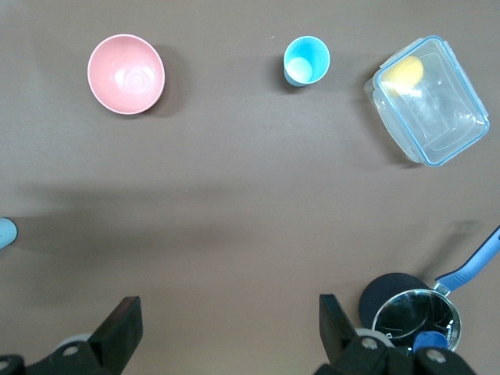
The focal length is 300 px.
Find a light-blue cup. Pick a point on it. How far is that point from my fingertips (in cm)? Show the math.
Where the fingertips would meet: at (231, 298), depth ≈ 16.4 cm
Light-blue cup: at (306, 60), depth ≈ 56.8 cm
Ahead = object depth - fingertip depth = 56.8 - 16.4 = 40.4 cm
Right of the fingertips ≈ 11.4 cm
Down from the fingertips ≈ -30.2 cm
Total distance = sqrt(ahead^2 + right^2 + down^2) = sqrt(40.4^2 + 11.4^2 + (-30.2)^2) = 51.7 cm
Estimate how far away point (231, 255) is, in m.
0.627
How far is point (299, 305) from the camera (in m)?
0.647
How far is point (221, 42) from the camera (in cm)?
56.5
